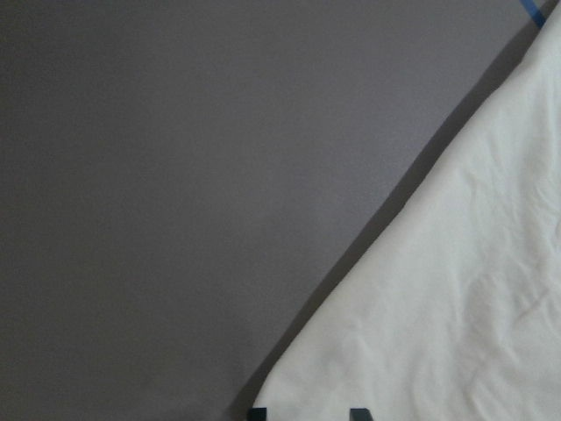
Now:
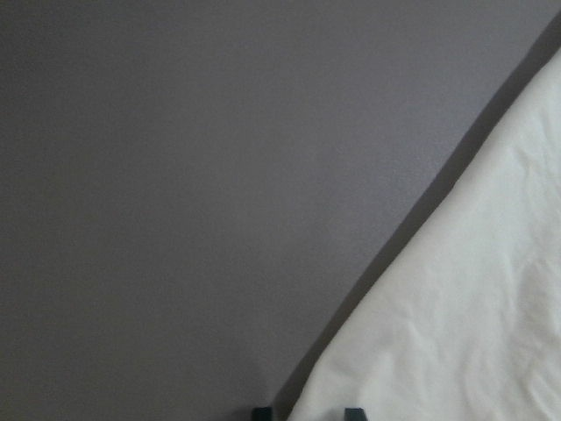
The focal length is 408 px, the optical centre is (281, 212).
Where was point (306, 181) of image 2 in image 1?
[262, 200]
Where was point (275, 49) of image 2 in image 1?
[235, 75]
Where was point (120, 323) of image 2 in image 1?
[77, 337]
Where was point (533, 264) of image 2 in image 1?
[479, 279]
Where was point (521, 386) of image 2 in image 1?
[465, 394]
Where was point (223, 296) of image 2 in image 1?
[179, 310]
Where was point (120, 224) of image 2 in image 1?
[79, 243]
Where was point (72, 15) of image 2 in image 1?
[36, 41]
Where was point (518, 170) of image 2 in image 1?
[466, 191]
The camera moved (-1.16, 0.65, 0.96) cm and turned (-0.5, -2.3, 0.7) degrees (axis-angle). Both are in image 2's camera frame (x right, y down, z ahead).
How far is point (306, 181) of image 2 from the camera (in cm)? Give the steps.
Match in image 1: (262, 200)
Lens distortion: small
With the camera's turn undone = (262, 200) rotated by (0.5, 2.3, -0.7) degrees = (278, 197)
Parallax in x = 278 − 306 = -28 px
Pixels from centre = 278 − 281 = -3 px
Depth = (focal length × move right − pixels from centre × move ahead) ÷ parallax = (408 × (-1.16) − (-3) × 0.96) ÷ (-28) = (-473.28 − (-2.88)) ÷ (-28) = -470.4 ÷ (-28) = 16.8 cm
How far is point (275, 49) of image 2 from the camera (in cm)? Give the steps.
Match in image 1: (235, 75)
Lens distortion: small
With the camera's turn undone = (235, 75) rotated by (0.5, 2.3, -0.7) degrees = (250, 72)
Parallax in x = 250 − 275 = -25 px
Pixels from centre = 250 − 281 = -31 px
Depth = (focal length × move right − pixels from centre × move ahead) ÷ parallax = (408 × (-1.16) − (-31) × 0.96) ÷ (-25) = (-473.28 − (-29.76)) ÷ (-25) = -443.52 ÷ (-25) = 17.7 cm
